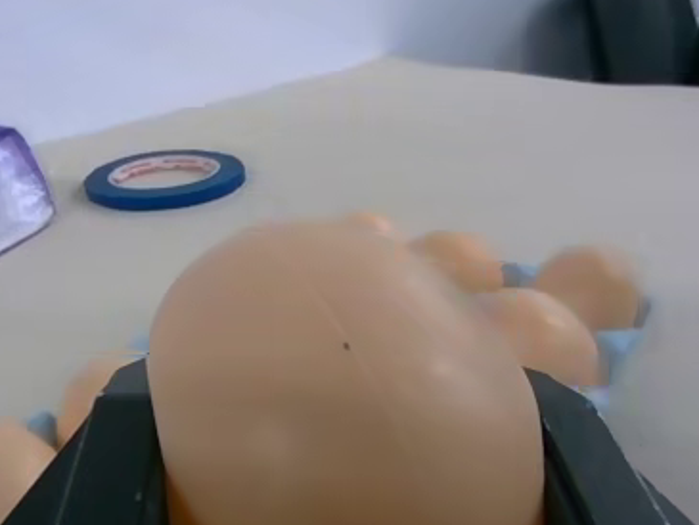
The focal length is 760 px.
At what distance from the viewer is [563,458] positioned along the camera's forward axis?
7.1 cm

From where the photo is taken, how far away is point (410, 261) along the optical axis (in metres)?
0.078

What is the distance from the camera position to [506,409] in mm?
71

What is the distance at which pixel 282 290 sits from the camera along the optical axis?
0.072m

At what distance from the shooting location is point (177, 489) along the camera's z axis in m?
0.069

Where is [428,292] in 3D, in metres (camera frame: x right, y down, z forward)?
(0.007, 0.003, 0.075)

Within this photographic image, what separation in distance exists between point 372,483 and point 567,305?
0.237 metres

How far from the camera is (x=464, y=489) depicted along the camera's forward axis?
65 millimetres

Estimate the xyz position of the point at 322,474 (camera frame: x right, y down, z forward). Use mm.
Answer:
(-2, 18, 65)

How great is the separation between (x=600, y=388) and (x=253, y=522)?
0.743ft

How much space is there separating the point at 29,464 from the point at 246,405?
0.144 m

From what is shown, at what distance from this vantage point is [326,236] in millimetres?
78

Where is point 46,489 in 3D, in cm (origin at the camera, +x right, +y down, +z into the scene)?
(-2.7, 2.1, 6.5)

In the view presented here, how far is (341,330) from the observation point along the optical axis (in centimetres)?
6.9

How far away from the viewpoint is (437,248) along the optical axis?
0.317 m
